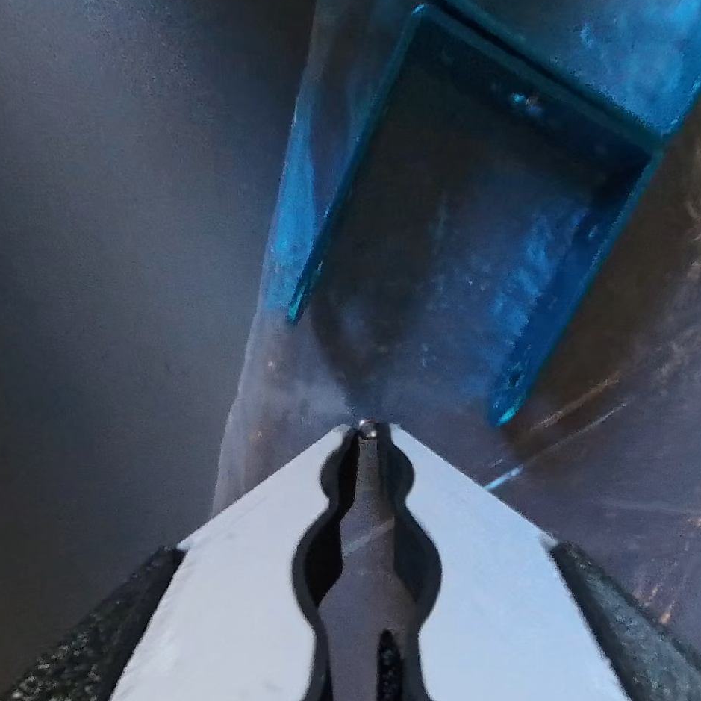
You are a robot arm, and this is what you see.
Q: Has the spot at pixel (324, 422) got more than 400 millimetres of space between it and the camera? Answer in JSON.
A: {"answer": false}
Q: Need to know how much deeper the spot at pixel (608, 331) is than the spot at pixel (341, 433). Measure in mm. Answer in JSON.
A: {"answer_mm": 31}
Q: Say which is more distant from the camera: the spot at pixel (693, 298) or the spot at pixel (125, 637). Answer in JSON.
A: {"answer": "spot at pixel (693, 298)"}
